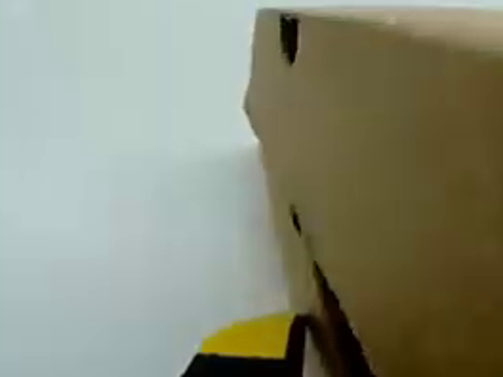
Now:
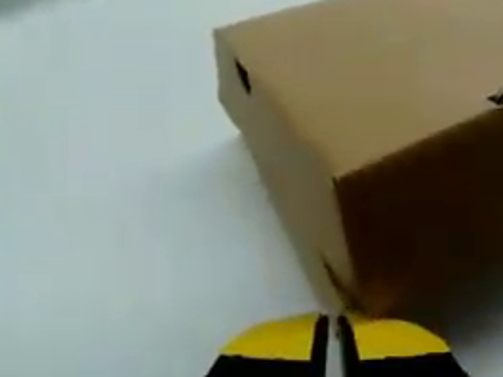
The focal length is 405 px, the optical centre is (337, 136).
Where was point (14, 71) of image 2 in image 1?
[14, 1]
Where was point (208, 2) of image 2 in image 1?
out of view
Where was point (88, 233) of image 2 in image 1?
[41, 217]
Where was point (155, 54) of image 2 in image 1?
[168, 18]
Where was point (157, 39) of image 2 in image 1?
[175, 1]
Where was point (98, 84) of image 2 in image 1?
[95, 39]
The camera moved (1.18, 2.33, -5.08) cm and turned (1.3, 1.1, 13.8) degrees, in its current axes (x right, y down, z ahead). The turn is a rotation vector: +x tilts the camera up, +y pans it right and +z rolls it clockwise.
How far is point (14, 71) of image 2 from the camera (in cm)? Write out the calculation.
Same point in image 1: (14, 1)
Lens distortion: too large to triangulate
Depth by eye ≈ 30.8 cm
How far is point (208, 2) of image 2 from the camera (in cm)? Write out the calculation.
Same point in image 1: out of view, so can't triangulate
Depth by eye ≈ 36.5 cm
